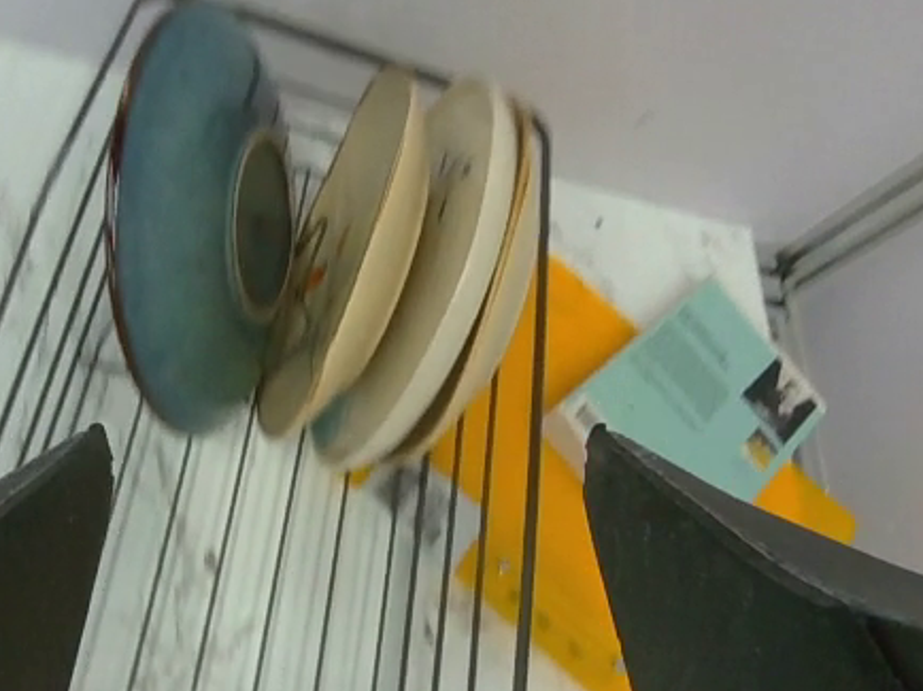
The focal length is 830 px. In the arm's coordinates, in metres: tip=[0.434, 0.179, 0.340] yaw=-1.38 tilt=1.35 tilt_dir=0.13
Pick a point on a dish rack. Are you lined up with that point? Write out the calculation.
Dish rack: pixel (288, 675)
Spot straight below the gripper: (180, 660)
Gap right in the image ≈ 0.057 m
Gap up in the image ≈ -0.005 m
Image right, in the arm's axes = (cos(yaw), sin(yaw)) = (cos(-1.38), sin(-1.38)) = (0.190, -0.982)
Image up, in the arm's axes = (-sin(yaw), cos(yaw)) = (0.982, 0.190)
Move = gap right × image right + gap up × image up = 0.057 × (0.190, -0.982) + (-0.005) × (0.982, 0.190) = (0.006, -0.057) m
Goal = tip + move = (0.434, 0.179) + (0.006, -0.057) = (0.440, 0.122) m
Length of the move = √(0.006² + (-0.057)²) = 0.057 m
Lined up (within 0.02 m)? 0.057 ≥ 0.02, so no
